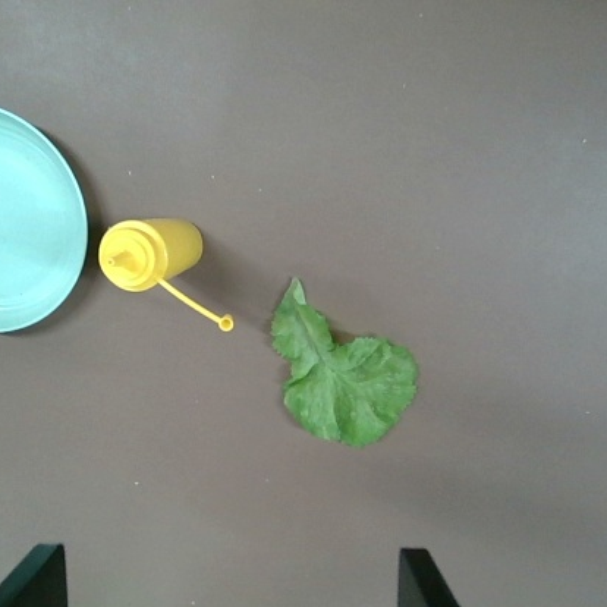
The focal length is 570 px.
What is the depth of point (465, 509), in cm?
56.8
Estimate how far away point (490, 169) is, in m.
0.48
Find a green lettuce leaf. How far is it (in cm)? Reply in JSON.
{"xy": [348, 392], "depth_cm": 53.3}
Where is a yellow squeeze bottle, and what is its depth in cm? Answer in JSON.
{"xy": [142, 252], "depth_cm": 37.1}
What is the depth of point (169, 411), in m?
0.56
